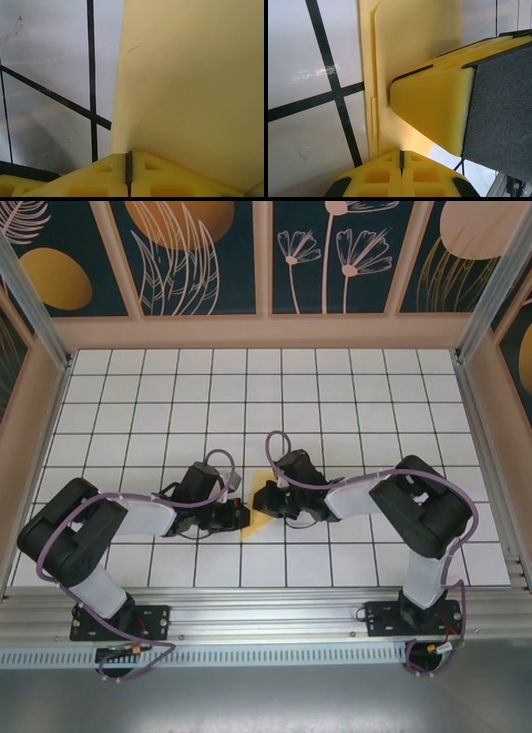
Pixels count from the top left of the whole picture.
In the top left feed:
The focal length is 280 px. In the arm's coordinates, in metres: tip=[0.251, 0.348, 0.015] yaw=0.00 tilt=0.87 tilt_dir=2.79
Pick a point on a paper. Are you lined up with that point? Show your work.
Paper: pixel (237, 34)
Spot straight below the gripper: (139, 163)
Gap right in the picture ≈ 0.033 m
Gap up in the picture ≈ 0.046 m
Picture right, in the arm's axes = (cos(yaw), sin(yaw)) = (cos(0.00), sin(0.00)) = (1.000, 0.000)
Picture up, in the arm's axes = (-sin(yaw), cos(yaw)) = (0.000, 1.000)
Move = gap right × picture right + gap up × picture up = 0.033 × (1.000, 0.000) + 0.046 × (0.000, 1.000) = (0.033, 0.046) m
Target = tip + move = (0.251, 0.348) + (0.033, 0.046) = (0.284, 0.394) m
Distance to move = √(0.033² + 0.046²) = 0.057 m
Lined up (within 0.02 m)? 0.057 ≥ 0.02, so no
